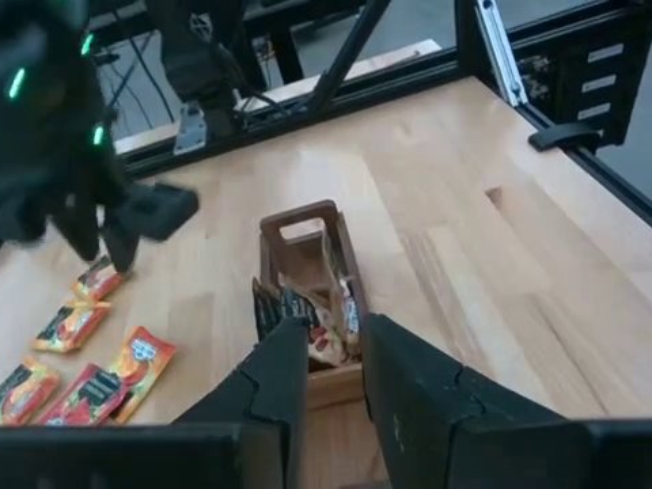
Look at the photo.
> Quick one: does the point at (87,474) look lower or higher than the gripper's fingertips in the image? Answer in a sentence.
In the image, the point at (87,474) appears lower than the gripper's fingertips.
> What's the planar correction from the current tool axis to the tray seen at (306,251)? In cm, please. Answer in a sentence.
You'd move 0.5 cm right and 8.4 cm down.
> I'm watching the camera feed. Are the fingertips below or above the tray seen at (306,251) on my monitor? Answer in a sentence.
The fingertips appear below the tray seen at (306,251) in the picture.
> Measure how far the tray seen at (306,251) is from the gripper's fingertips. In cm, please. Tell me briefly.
Around 29.3 cm to the tray seen at (306,251).
